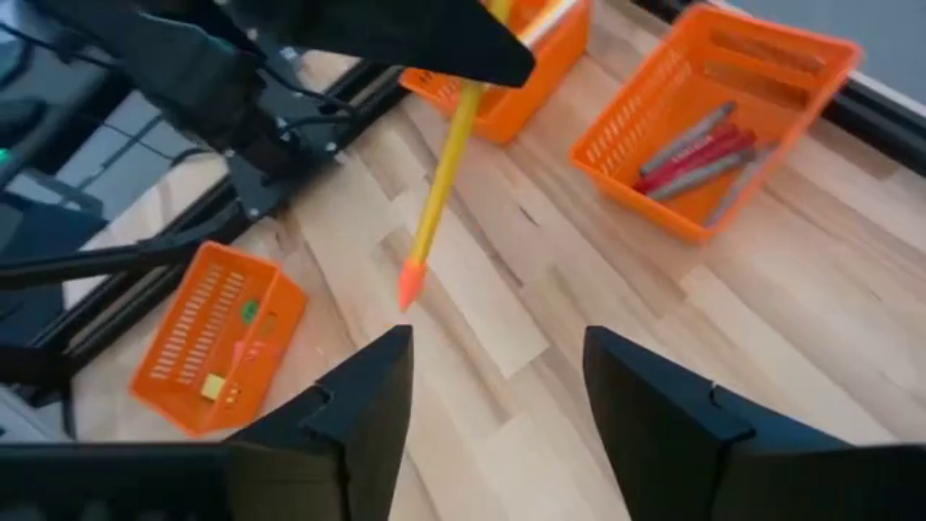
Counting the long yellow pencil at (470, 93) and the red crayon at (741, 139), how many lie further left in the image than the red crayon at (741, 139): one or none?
one
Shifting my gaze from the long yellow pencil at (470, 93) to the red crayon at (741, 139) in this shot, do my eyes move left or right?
right
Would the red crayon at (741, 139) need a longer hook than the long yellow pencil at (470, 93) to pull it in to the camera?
yes
